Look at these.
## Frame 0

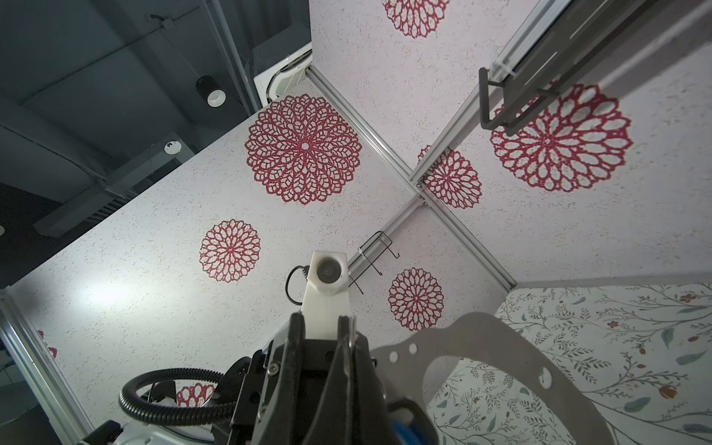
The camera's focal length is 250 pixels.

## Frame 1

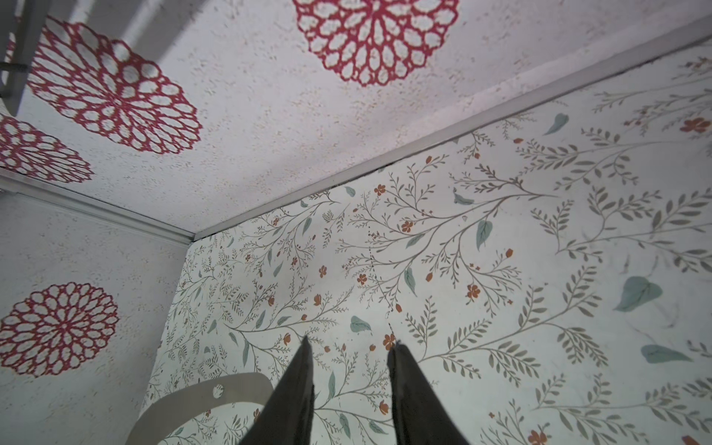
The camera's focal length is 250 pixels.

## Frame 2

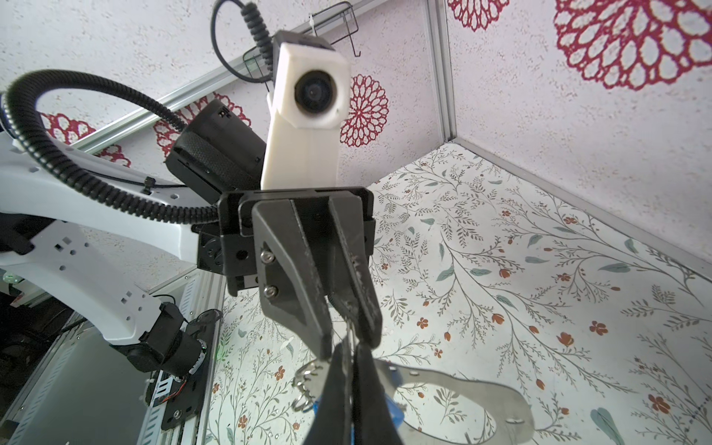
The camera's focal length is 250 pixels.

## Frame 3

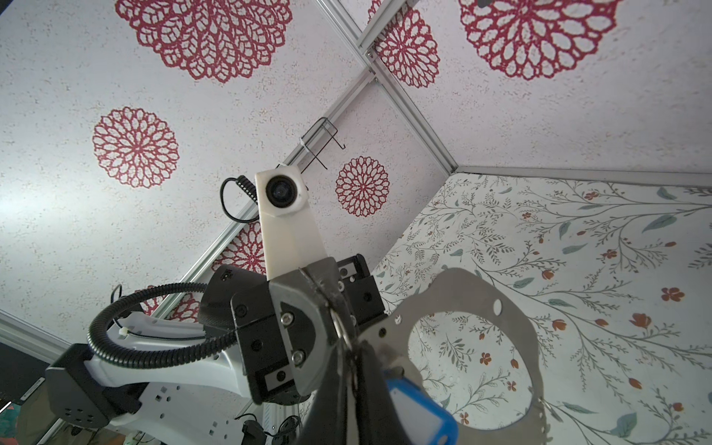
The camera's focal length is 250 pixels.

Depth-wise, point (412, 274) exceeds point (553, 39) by 9.7 inches.
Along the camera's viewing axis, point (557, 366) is 11.9 inches out.
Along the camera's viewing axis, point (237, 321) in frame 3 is 6.2 inches out.
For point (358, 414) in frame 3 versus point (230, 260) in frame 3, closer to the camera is point (358, 414) in frame 3.
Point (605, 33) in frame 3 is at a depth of 12.1 inches.
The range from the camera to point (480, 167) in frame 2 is 23.2 inches.
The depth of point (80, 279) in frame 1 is 22.1 inches.
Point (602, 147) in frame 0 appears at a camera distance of 15.5 inches.
